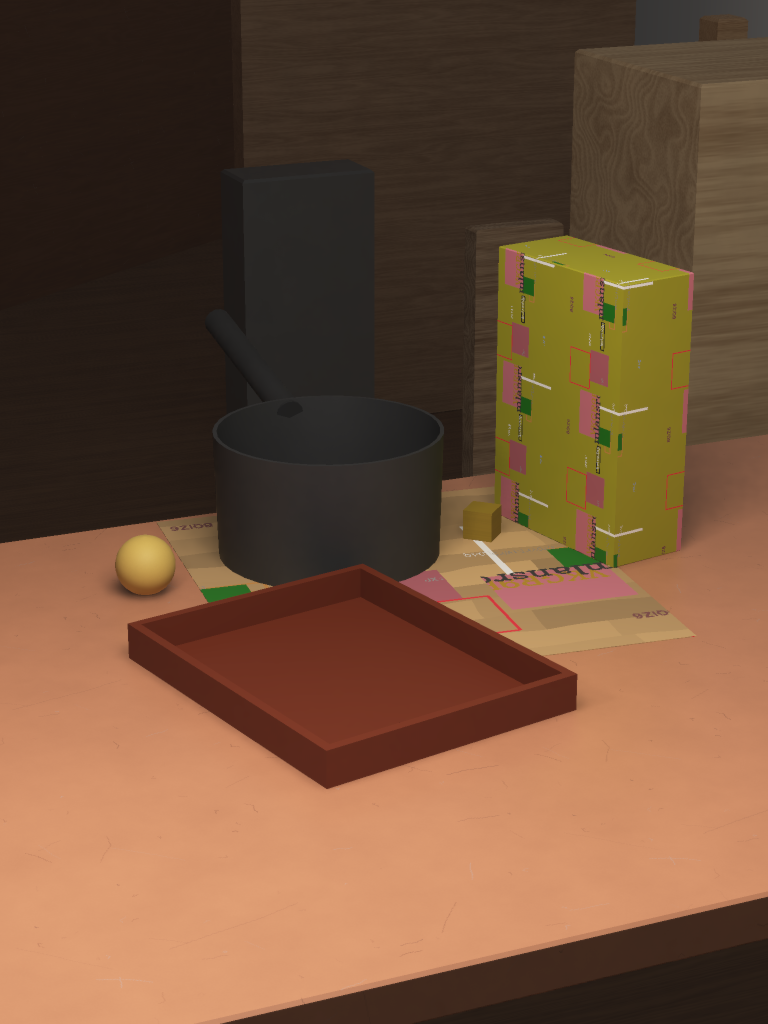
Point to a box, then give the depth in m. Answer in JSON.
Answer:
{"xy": [592, 397], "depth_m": 1.625}

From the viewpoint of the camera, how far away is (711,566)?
5.411 feet

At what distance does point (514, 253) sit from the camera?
5.478 feet

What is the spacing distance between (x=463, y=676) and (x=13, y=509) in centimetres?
275.0

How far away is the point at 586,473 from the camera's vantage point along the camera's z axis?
5.408 ft

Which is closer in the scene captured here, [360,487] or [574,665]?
[574,665]

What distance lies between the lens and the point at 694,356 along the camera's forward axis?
8.913ft

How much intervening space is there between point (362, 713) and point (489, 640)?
0.367 feet

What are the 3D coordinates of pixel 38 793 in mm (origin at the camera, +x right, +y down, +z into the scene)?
(-201, 164, 1305)

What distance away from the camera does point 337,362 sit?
3.196 m

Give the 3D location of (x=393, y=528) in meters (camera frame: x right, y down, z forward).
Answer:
(0.007, 0.012, 1.600)

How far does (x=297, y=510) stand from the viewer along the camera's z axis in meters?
1.581

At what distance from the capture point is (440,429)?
1646 millimetres

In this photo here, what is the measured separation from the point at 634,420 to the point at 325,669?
314 mm

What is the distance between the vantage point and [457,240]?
4548 millimetres

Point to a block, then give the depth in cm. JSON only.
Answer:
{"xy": [482, 521], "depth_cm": 169.2}

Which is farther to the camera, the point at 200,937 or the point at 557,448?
the point at 557,448

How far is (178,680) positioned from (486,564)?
0.306 m

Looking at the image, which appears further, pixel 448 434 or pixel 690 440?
pixel 448 434
